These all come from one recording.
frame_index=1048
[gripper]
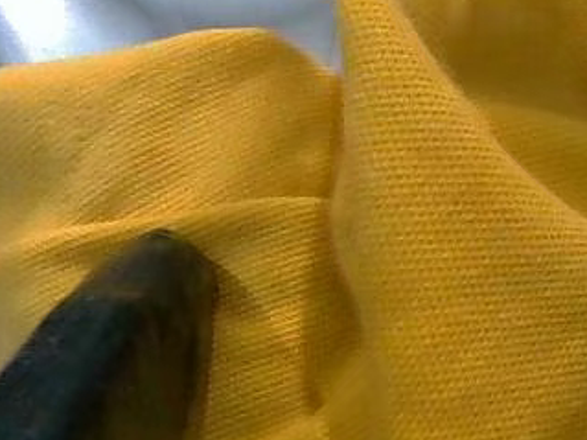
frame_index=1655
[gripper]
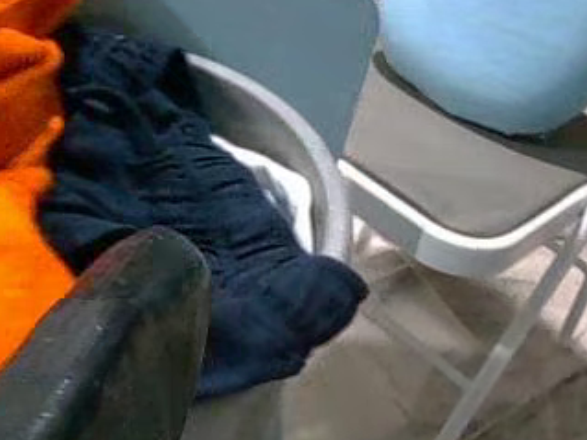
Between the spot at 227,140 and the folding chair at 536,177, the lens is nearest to the spot at 227,140.
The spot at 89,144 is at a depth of 15 inches.
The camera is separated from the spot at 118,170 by 15 inches.
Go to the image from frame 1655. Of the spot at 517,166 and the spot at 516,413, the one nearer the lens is the spot at 517,166.
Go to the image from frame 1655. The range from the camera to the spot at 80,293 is 3 inches.
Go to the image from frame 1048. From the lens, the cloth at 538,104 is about 4 inches away.
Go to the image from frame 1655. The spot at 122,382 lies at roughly 3 inches from the camera.
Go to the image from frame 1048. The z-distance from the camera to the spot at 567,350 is 3 inches.
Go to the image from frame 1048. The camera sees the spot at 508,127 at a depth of 4 inches.
